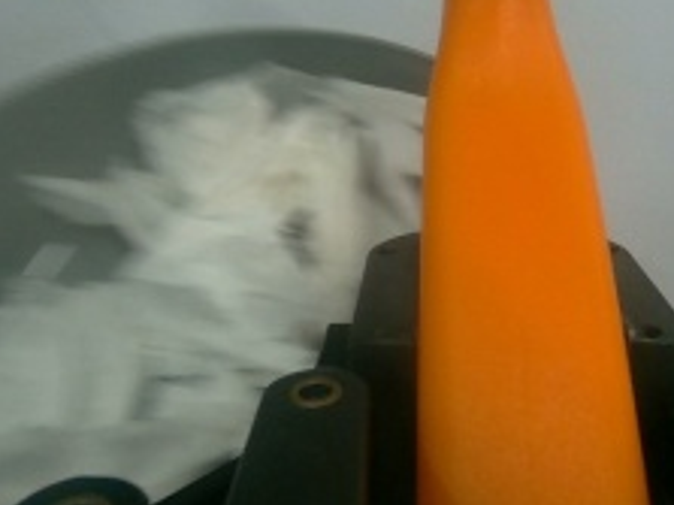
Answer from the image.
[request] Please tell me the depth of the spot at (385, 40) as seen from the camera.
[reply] ~8.1 inches.
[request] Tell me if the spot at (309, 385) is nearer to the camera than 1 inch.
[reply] No.
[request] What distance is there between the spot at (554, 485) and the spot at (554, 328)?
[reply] ~0.7 inches.
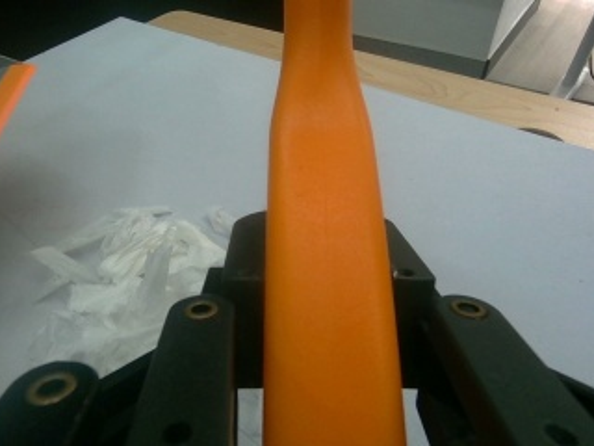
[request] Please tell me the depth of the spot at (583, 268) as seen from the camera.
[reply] ~9.4 inches.
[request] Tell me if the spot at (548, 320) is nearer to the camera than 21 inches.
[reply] Yes.
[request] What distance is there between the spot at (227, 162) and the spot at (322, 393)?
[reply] ~10.9 inches.
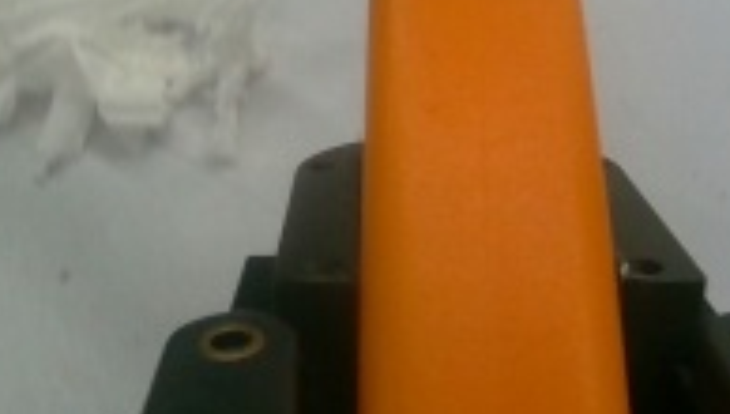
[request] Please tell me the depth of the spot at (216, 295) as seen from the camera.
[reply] ~8.4 inches.
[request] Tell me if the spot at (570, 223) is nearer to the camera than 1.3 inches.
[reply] No.
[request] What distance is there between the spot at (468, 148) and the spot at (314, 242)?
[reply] ~0.7 inches.
